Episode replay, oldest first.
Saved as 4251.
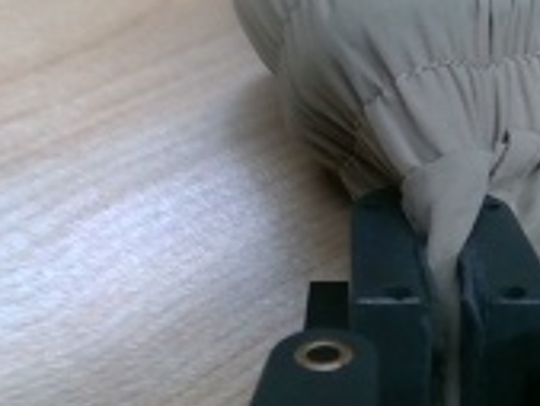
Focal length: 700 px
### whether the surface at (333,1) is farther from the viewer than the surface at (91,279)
No.

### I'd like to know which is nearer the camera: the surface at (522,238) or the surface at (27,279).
surface at (522,238)

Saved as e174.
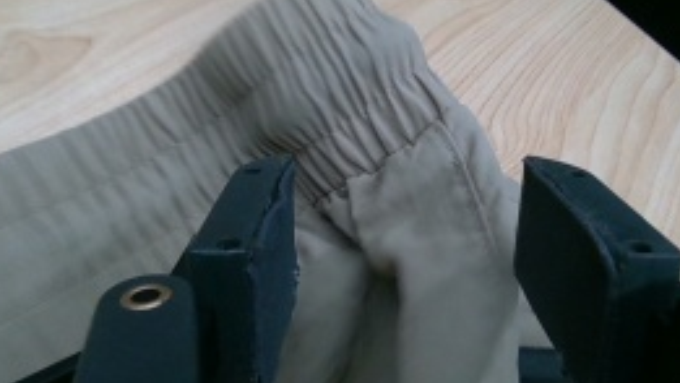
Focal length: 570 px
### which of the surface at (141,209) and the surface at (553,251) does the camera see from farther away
surface at (141,209)

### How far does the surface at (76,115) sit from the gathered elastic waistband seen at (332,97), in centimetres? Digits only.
9.7

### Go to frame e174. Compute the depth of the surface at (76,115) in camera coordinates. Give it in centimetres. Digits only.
20.4

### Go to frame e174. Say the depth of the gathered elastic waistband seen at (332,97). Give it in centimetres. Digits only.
17.4

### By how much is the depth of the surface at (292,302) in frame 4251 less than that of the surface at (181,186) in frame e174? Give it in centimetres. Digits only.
7.7

